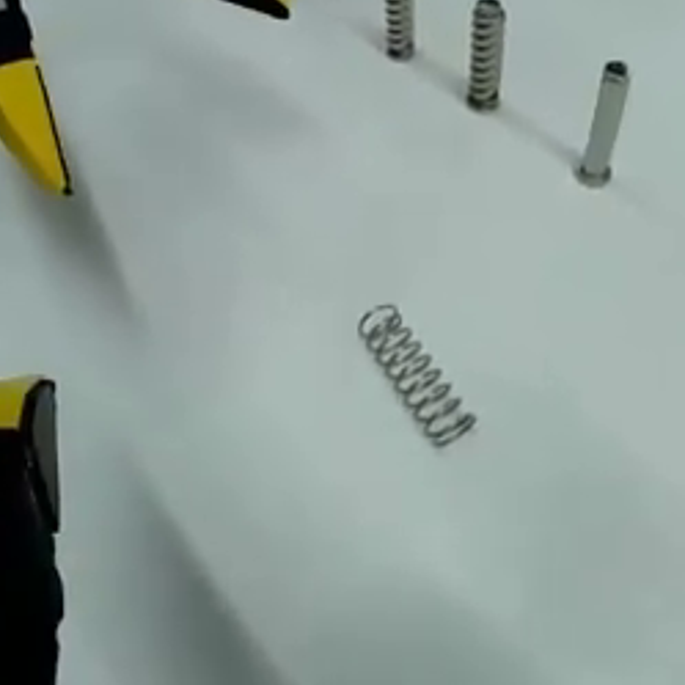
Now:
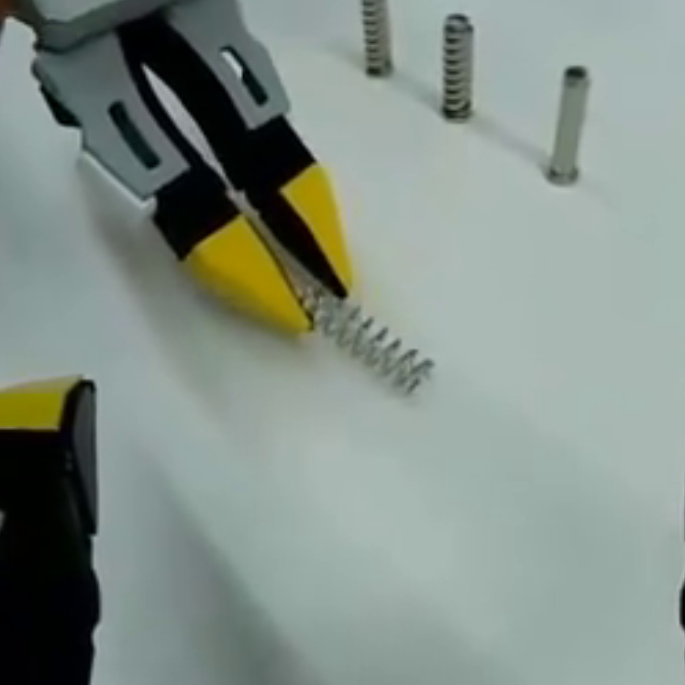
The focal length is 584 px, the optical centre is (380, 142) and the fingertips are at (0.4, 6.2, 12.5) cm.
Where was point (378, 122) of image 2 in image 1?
[399, 109]
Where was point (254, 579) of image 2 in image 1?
[232, 578]
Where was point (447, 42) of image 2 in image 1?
[476, 27]
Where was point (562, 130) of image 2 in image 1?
[597, 128]
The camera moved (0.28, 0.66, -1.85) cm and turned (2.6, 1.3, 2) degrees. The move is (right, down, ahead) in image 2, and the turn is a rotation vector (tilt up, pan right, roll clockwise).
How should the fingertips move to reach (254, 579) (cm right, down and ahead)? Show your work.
In image 1: (232, 578)
Lens distortion: too large to triangulate
Depth ≈ 14.0 cm
Right of the camera ≈ -3.9 cm
Down from the camera ≈ 13.5 cm
From the fingertips = (right, down, depth) - fingertips = (-3.9, 13.5, 14.0) - (0.4, 6.2, 12.5) = (-4.3, 7.3, 1.5) cm
Is that point where the fingertips would close? no
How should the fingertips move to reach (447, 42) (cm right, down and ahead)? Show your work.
In image 1: (476, 27)
Lens distortion: small
Corrected for the turn = (476, 27) rotated by (-2.6, -1.3, -2) degrees = (458, 52)
Parallax in x = 458 - 447 = 11 px
Pixels from centre = 458 - 380 = 78 px
Depth = (focal length * move right - pixels from centre * move ahead) / parallax = (584 * 0.28 - 78 * (-1.85)) / 11 = (163.52 - (-144.3)) / 11 = 307.82 / 11 = 28.0 cm
Right of the camera = (x - centre x) * depth / focal length = (447 - 380) * 28.0 / 584 = 3.2 cm
Down from the camera = (y - centre y) * depth / focal length = (42 - 142) * 28.0 / 584 = -4.8 cm
From the fingertips = (right, down, depth) - fingertips = (3.2, -4.8, 28.0) - (0.4, 6.2, 12.5) = (2.8, -11.0, 15.5) cm
Is that point where the fingertips would close? no
